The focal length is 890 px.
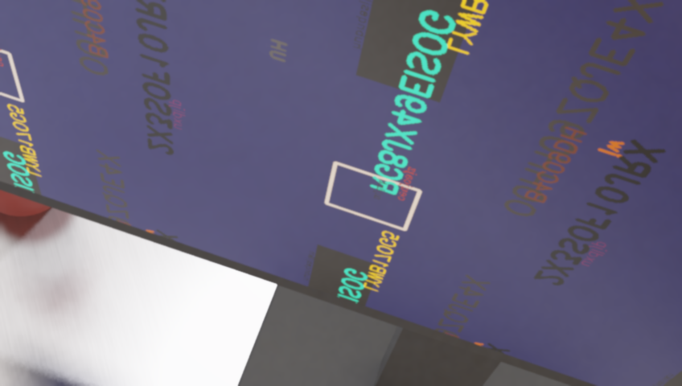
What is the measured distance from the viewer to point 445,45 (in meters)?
0.281

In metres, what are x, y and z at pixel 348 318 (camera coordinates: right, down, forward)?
(0.005, 0.084, 0.592)

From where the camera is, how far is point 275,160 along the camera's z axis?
36.3 centimetres

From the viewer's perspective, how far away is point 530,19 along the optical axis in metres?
0.262

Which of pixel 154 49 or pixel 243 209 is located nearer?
pixel 154 49

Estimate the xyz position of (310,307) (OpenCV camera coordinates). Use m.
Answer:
(-0.021, 0.077, 0.593)

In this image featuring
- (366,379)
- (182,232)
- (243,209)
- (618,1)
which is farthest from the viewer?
(366,379)

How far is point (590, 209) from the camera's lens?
0.326m

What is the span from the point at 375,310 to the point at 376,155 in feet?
0.428

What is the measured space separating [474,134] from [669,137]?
0.213ft

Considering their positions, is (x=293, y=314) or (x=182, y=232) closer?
(x=182, y=232)

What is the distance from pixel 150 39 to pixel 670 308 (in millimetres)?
233

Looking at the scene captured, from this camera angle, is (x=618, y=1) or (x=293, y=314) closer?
(x=618, y=1)

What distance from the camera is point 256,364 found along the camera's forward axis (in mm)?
567

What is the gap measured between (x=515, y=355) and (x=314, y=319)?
18.3cm

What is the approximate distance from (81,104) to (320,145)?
0.107m

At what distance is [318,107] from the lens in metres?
0.326

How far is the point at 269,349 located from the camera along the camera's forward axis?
1.883 feet

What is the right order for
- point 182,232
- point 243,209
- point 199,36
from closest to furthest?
point 199,36 → point 243,209 → point 182,232

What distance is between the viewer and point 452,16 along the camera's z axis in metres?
0.270

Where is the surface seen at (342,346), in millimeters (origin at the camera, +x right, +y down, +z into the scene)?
(1, 100, 582)

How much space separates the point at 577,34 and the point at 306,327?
36.3 centimetres

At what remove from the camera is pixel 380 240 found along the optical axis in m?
0.389
